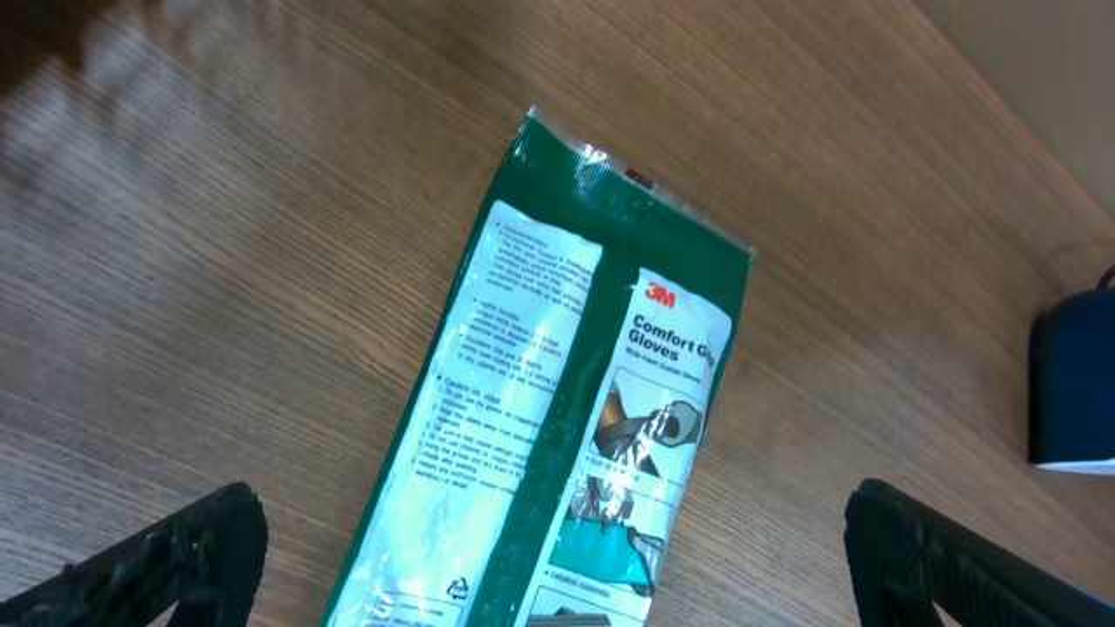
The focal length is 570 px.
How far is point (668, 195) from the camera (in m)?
0.281
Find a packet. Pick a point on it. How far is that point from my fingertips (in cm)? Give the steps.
Where the fingertips would meet: pixel (552, 515), depth ≈ 9.5 cm
Packet: pixel (513, 533), depth ≈ 22.1 cm
Forward = object depth - fingertip depth = 22.1 - 9.5 = 12.6 cm
Right of the fingertips ≈ -1.7 cm
Down from the fingertips ≈ 5.2 cm
Distance = sqrt(forward^2 + right^2 + down^2) = sqrt(12.6^2 + (-1.7)^2 + 5.2^2) = 13.7 cm
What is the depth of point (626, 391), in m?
0.242
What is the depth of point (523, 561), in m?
0.221
